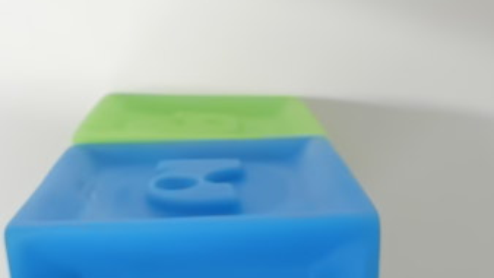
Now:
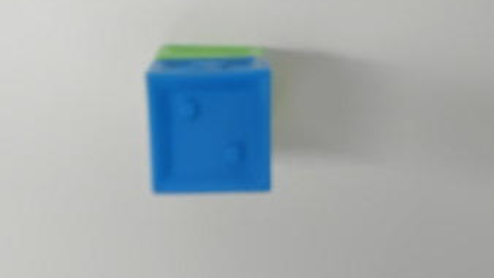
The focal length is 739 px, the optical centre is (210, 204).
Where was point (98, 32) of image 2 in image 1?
out of view
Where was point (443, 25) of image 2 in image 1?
out of view
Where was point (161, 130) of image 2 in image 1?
out of view
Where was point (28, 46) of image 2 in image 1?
out of view
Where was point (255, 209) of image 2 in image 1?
out of view
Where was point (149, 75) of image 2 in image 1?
[17, 233]
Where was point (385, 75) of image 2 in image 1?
out of view
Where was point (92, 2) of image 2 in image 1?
out of view
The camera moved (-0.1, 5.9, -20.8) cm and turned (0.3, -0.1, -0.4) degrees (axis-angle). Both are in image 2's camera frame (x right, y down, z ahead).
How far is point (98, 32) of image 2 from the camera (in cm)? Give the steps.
Same point in image 1: out of view, so can't triangulate
Depth ~ 40.8 cm
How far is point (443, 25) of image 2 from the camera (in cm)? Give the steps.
Same point in image 1: out of view, so can't triangulate
Depth ~ 40.4 cm
